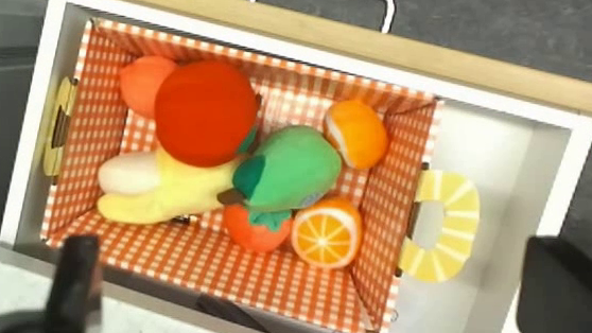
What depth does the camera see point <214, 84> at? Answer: 56.5 cm
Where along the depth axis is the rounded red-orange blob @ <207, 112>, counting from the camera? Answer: 56.7 cm
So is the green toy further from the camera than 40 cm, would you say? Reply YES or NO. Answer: YES
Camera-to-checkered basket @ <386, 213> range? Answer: 60.6 cm
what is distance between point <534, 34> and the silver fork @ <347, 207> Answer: Not in view
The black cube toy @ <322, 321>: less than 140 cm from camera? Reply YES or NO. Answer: Not found
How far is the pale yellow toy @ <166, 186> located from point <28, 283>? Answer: 14.0 cm
